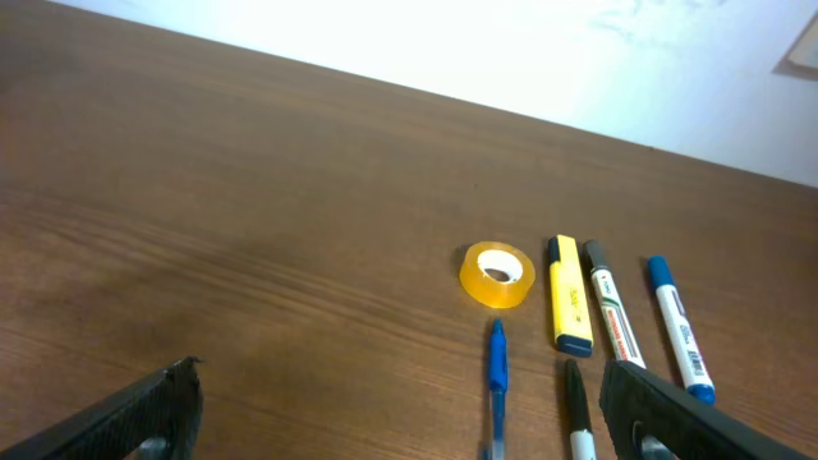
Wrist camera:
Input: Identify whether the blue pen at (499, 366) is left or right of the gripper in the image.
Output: right
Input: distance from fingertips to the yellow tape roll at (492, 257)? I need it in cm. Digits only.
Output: 24.7
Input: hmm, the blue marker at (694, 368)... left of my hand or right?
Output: right
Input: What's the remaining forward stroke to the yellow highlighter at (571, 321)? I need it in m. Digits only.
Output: 0.171
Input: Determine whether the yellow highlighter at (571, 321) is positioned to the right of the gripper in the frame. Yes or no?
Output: Yes
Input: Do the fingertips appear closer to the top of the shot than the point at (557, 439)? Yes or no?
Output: Yes
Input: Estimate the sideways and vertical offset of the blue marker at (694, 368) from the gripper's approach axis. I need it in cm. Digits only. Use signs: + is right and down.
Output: [19.6, 13.2]
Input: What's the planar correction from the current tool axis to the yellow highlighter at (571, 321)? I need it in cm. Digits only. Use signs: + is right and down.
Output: [11.8, 11.2]
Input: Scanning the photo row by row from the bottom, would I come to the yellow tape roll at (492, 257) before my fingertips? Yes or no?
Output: No
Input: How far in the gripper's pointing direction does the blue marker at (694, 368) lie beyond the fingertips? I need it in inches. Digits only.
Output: 5.7
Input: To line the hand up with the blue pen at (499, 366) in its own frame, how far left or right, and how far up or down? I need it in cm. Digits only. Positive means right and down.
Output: [5.9, 11.8]
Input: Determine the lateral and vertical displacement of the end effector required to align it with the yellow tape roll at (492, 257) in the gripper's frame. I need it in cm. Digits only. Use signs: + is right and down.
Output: [6.8, 8.7]
